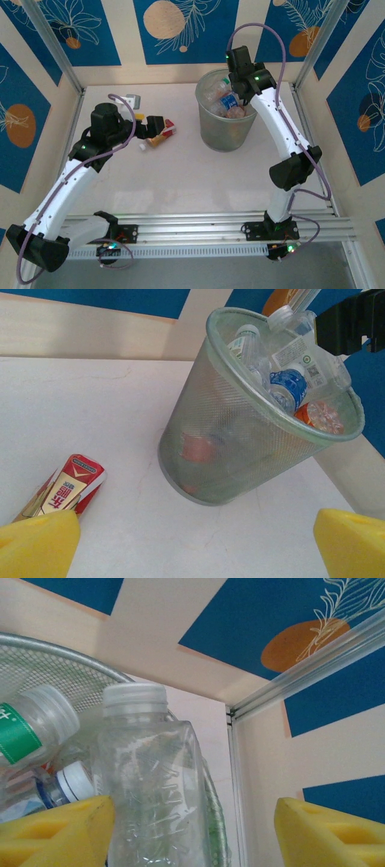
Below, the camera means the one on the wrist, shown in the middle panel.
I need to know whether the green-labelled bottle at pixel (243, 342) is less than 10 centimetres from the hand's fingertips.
No.

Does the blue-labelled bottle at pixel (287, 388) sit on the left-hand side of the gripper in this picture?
No.

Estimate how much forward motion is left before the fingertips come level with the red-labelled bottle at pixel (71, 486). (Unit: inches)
7.3 inches.

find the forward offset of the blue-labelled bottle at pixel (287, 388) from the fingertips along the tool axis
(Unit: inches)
9.6 inches.

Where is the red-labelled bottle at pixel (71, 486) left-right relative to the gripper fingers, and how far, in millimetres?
168 millimetres left.

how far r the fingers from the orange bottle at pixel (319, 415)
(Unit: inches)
11.4 inches.

